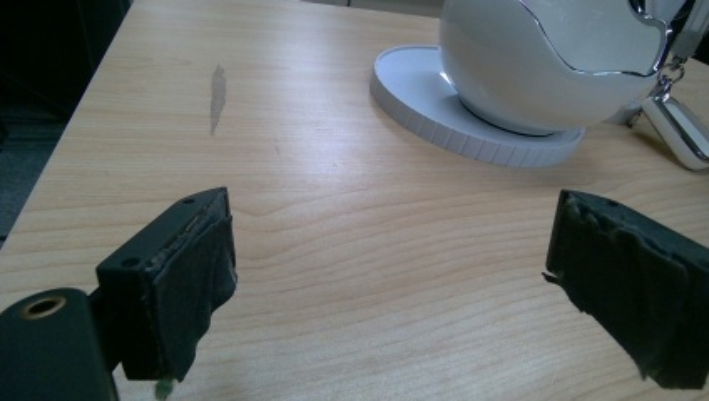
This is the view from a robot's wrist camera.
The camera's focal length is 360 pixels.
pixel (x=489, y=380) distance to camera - 0.127 meters
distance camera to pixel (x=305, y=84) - 0.270 meters
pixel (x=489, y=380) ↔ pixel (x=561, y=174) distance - 0.167 meters
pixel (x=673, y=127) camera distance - 0.286 meters
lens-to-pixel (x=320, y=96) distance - 0.261 meters
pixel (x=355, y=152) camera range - 0.216 meters
